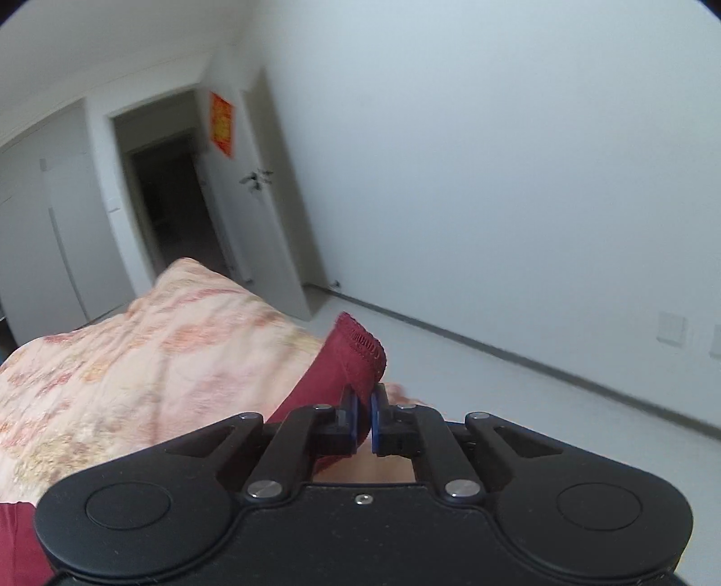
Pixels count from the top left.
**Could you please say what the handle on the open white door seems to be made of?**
Metal, it seems

**Please verify whether the lens is less than 37 cm from the bedspread at pixel (134, 360). Return a boolean.**
false

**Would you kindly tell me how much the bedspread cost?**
I can't tell its price from the photo.

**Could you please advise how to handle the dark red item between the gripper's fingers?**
Grip gently, without snagging it

